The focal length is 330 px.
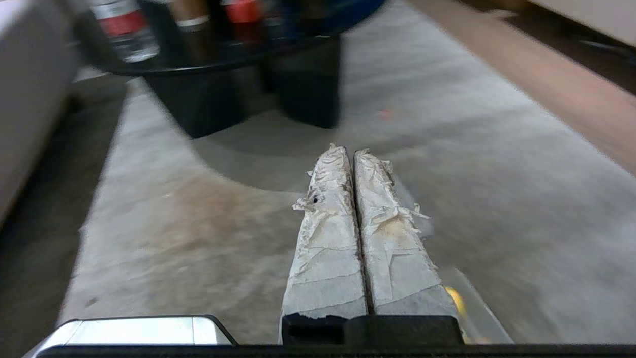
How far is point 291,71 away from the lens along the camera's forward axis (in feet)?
3.424

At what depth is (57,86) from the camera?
46.87 inches

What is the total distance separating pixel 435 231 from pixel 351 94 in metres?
0.668

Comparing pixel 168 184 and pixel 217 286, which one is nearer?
pixel 217 286

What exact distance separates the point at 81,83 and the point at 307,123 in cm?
126.8

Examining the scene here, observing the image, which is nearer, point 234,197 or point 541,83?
point 234,197

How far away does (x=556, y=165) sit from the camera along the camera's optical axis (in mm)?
916

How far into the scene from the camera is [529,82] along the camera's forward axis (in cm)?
120.1

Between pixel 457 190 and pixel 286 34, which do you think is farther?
pixel 457 190

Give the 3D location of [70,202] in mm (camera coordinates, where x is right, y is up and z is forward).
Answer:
(-808, -75, 1070)

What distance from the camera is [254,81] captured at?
143.3 cm

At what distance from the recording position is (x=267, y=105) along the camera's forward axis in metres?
1.301

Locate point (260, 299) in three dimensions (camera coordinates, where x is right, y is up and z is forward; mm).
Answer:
(-134, -281, 761)

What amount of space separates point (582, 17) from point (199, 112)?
1372 mm

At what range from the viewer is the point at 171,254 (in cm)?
87.9

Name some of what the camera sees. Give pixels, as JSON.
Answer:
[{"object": "clear box", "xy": [484, 314]}]

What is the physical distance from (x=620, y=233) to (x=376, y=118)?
73.4cm

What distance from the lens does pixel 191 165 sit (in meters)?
1.114
